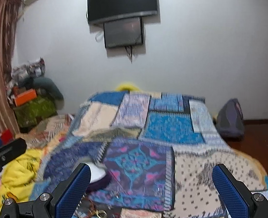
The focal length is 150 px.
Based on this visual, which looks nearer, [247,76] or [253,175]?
[253,175]

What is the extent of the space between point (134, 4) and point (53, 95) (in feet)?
4.586

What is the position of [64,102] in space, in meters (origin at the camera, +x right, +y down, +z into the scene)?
(-0.923, -0.102, 1.838)

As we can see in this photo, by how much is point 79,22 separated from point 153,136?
5.229 ft

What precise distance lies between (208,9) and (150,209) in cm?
173.8

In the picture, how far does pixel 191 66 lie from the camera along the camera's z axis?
1.440 m

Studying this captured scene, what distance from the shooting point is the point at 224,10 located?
1.128 meters

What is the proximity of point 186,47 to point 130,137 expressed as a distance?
1250 mm

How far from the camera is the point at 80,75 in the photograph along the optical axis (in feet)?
5.492

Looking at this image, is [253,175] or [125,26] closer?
[253,175]

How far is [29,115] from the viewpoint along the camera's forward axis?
1435 mm

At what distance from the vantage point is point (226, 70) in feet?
4.497

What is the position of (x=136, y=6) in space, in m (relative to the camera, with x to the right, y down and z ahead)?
(-0.009, -1.036, 1.241)

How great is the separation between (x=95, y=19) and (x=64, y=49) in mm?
546

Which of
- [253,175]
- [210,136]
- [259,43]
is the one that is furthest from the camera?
[259,43]

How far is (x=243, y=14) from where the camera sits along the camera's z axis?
107.6cm

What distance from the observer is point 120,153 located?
421 mm

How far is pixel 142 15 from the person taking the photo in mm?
1273

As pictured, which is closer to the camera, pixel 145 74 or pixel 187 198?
pixel 187 198

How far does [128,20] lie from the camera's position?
1.306 metres

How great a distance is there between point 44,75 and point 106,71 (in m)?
0.931

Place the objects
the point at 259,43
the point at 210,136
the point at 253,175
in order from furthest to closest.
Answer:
1. the point at 259,43
2. the point at 210,136
3. the point at 253,175

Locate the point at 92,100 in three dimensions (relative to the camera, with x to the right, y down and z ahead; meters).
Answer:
(-0.257, -0.052, 0.888)
